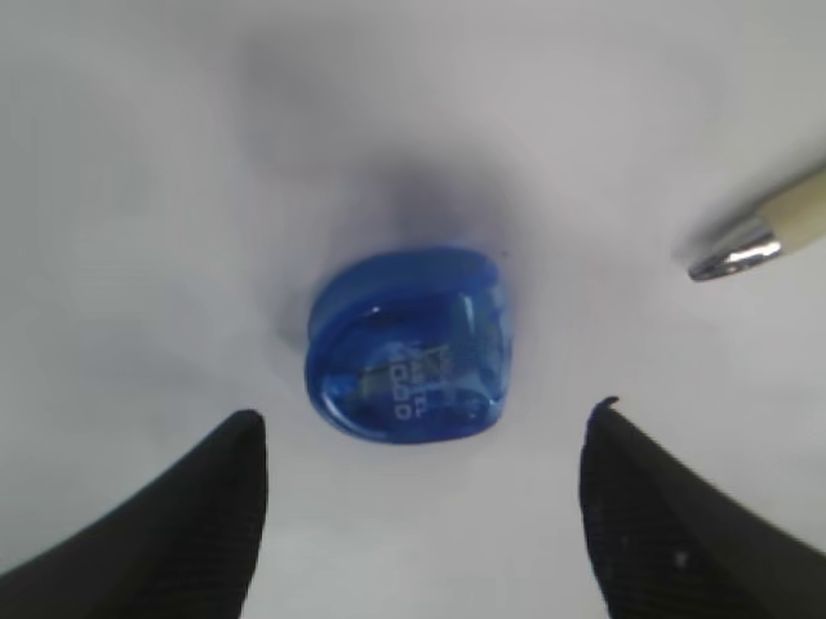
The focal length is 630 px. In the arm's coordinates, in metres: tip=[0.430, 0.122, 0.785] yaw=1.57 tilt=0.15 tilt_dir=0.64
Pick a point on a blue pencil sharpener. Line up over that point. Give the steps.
Blue pencil sharpener: pixel (413, 341)
Where the gripper would land: (424, 442)
Offset right in the picture: about -0.002 m
Offset up in the picture: about 0.023 m
Picture right, in the arm's axes = (cos(yaw), sin(yaw)) = (cos(1.57), sin(1.57)) = (0.001, 1.000)
Picture up, in the arm's axes = (-sin(yaw), cos(yaw)) = (-1.000, 0.001)
Move = offset right * picture right + offset up * picture up = -0.002 * (0.001, 1.000) + 0.023 * (-1.000, 0.001) = (-0.023, -0.002) m
Target = tip + move = (0.430, 0.122) + (-0.023, -0.002) = (0.407, 0.120) m
Length of the move = sqrt((-0.023)^2 + (-0.002)^2) = 0.023 m
Lined up to begin with (within 0.02 m)? 0.023 >= 0.02, so no
